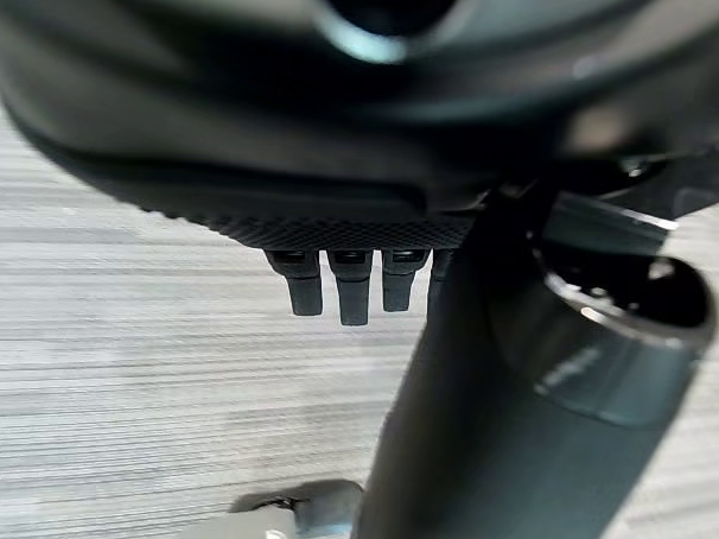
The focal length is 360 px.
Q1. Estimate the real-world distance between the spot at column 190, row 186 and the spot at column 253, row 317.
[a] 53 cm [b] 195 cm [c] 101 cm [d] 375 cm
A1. [a] 53 cm

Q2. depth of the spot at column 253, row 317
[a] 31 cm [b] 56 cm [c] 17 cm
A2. [b] 56 cm

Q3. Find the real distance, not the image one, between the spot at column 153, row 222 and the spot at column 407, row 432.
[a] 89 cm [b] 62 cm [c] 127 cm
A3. [b] 62 cm

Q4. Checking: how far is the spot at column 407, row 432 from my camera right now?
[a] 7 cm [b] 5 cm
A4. [a] 7 cm

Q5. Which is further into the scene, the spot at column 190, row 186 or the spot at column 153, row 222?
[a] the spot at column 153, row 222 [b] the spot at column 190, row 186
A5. [a] the spot at column 153, row 222

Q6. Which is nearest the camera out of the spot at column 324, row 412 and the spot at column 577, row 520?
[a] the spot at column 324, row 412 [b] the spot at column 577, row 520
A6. [b] the spot at column 577, row 520

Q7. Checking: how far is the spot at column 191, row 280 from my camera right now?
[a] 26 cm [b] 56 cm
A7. [b] 56 cm

